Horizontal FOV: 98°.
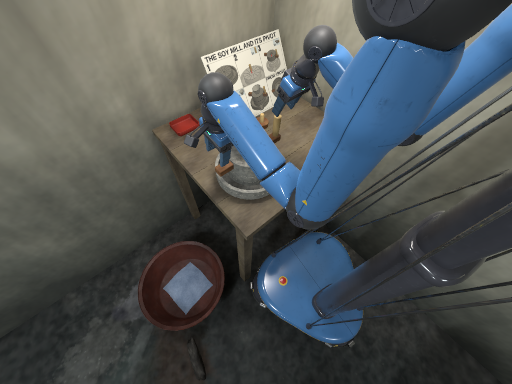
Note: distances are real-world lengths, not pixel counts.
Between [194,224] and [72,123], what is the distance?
1.002 m

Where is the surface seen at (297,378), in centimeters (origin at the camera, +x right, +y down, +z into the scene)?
(21.9, 98.5, 118.4)

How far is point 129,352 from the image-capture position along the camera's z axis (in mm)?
1219

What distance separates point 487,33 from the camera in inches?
16.35

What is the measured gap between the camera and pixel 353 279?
2.340 feet

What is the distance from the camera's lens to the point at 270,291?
1164mm

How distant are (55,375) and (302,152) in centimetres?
167.4

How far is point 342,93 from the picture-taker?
0.225 metres

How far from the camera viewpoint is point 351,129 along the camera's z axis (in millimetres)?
236

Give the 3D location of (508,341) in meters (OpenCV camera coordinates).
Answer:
(1.170, 0.692, 1.038)

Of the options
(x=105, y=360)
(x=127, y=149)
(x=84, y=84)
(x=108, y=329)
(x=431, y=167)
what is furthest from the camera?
(x=108, y=329)

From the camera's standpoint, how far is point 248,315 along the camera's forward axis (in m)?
1.337

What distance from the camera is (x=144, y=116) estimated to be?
3.132 ft

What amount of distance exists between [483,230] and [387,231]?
0.987 meters

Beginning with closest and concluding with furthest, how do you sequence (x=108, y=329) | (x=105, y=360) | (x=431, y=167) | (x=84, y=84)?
(x=84, y=84)
(x=431, y=167)
(x=105, y=360)
(x=108, y=329)

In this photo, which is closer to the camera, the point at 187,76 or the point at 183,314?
the point at 187,76

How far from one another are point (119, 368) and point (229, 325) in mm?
597

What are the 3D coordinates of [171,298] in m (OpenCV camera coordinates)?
(-0.516, 0.651, 1.370)

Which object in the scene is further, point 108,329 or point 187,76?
point 108,329

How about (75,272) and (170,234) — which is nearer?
(75,272)

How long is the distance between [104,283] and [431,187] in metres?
1.840

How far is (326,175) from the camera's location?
31.4 centimetres

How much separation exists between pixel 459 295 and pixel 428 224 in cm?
101.8
